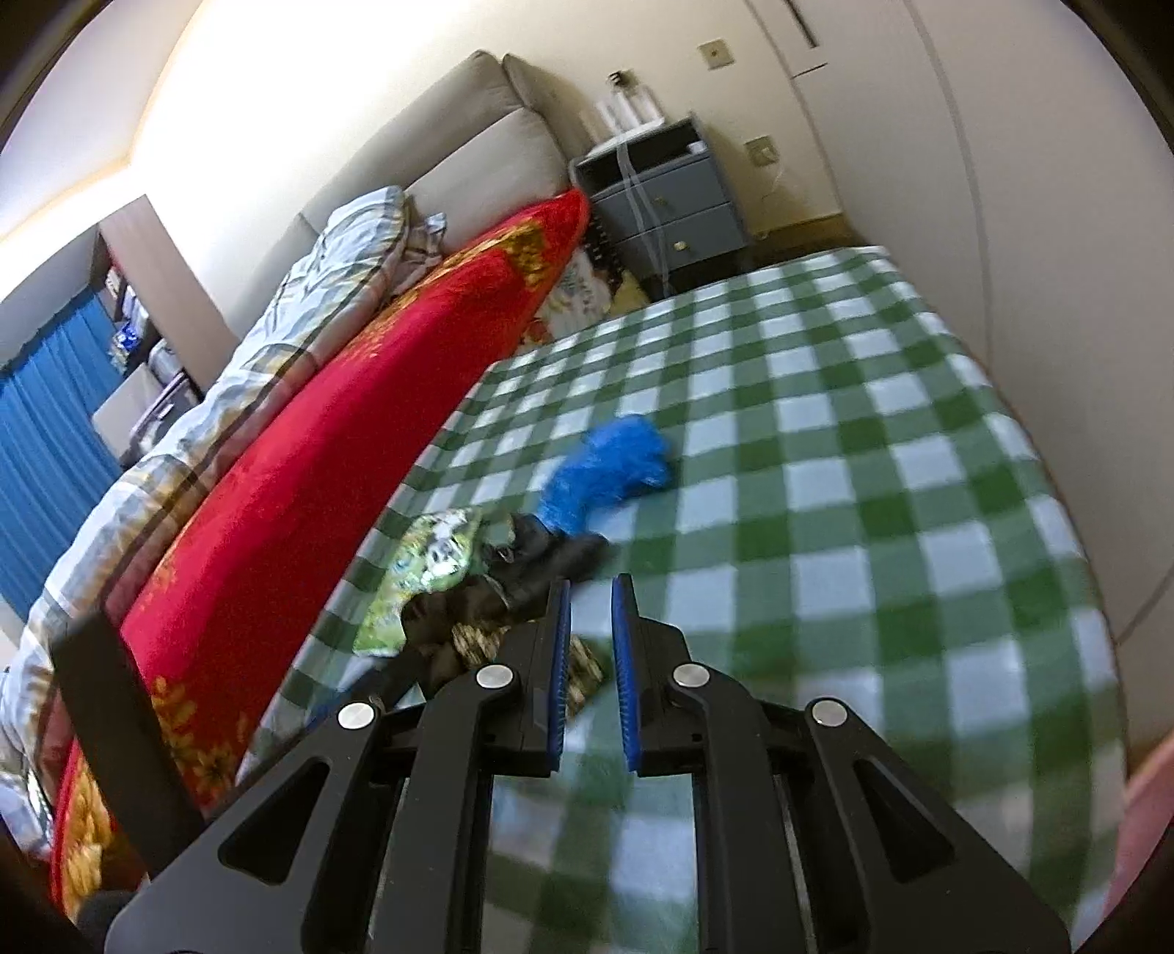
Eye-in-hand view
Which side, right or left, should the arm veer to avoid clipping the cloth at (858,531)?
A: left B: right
A
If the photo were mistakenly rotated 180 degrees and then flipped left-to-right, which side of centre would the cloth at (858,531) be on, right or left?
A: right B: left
A
